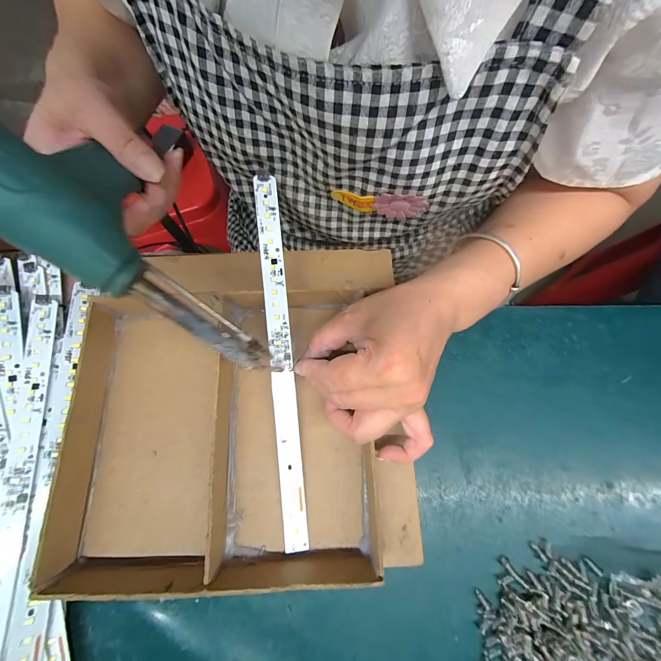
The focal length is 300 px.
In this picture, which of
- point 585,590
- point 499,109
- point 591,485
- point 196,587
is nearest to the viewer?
point 499,109

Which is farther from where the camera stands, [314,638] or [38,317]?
[38,317]

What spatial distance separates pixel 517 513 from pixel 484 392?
0.300 ft

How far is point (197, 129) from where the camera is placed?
8.86 inches

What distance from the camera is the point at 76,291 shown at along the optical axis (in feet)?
0.772

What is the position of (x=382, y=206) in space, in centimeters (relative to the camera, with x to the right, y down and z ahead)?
(4.0, -9.6, 22.7)

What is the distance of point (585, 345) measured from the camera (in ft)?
0.854

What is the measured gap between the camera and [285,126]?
7.70 inches

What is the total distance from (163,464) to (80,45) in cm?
31.7

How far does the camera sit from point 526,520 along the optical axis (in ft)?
0.737

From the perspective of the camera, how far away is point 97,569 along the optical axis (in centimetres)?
20.6

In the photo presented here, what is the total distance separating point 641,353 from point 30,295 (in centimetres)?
51.5

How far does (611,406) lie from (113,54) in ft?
1.669

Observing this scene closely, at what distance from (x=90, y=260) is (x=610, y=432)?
381 mm

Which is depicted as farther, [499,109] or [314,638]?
[314,638]

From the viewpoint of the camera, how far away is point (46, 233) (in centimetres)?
13.6

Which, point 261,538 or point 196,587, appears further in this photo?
point 261,538

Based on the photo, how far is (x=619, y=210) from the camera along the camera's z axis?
0.244m

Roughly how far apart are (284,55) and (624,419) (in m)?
0.356

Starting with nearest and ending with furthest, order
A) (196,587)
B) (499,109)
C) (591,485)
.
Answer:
(499,109)
(196,587)
(591,485)

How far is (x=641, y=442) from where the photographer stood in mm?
240

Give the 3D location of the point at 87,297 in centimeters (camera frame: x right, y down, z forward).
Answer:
(-19.8, -2.7, 24.0)

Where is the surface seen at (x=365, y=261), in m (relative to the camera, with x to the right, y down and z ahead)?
(0.033, -0.065, 0.277)
